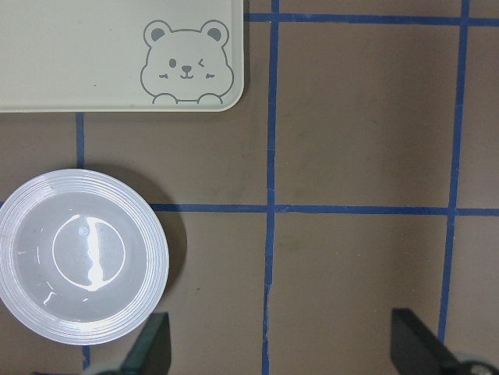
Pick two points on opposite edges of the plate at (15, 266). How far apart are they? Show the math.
Real span: about 22.7 cm
Opposite edges: (84, 169), (84, 345)
Span in the image = 345 - 169 = 176 px
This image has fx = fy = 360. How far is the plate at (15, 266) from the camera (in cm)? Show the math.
Distance = focal length * real span / span in the image = 360 * 22.7 / 176 = 46.4 cm
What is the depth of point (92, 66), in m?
0.451
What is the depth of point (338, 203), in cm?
47.5
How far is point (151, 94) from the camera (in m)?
0.455
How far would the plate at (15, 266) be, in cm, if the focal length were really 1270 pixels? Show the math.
Distance = focal length * real span / span in the image = 1270 * 22.7 / 176 = 163.8 cm
